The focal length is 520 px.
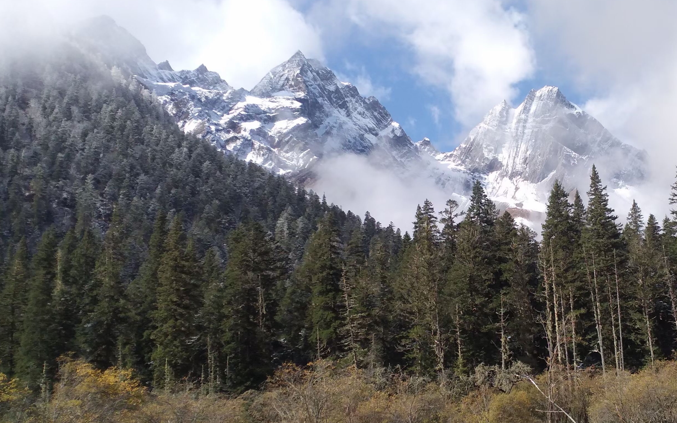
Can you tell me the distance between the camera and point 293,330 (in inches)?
2060

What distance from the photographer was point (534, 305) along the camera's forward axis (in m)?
49.7

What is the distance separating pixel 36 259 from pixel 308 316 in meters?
34.5

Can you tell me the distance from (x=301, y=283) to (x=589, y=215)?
98.8ft

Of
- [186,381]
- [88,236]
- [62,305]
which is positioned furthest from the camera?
[88,236]

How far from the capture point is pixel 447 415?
34.1 m

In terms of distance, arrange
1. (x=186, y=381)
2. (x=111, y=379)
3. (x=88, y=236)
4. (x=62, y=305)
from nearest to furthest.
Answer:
(x=111, y=379), (x=186, y=381), (x=62, y=305), (x=88, y=236)

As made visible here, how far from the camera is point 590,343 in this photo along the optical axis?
1819 inches

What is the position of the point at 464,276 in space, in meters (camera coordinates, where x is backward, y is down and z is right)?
(-45.03, 5.78, 11.12)

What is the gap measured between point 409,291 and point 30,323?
35157 millimetres

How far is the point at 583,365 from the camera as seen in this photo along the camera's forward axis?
1838 inches

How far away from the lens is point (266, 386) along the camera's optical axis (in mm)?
43309

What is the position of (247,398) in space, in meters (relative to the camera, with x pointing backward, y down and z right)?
(-39.10, 13.93, -6.66)

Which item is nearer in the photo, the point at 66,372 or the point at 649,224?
the point at 66,372

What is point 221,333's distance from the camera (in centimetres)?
4782

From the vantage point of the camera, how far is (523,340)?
43953 millimetres

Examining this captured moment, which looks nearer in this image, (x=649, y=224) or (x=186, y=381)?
(x=186, y=381)

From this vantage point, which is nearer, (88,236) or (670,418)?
(670,418)

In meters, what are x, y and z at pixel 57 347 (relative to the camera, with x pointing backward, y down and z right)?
(-50.92, 12.84, -26.08)

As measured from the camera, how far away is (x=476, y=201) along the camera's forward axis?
180ft

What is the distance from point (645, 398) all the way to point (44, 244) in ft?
211

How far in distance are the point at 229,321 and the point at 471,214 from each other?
26.2m

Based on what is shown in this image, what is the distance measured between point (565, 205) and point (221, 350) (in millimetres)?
37947
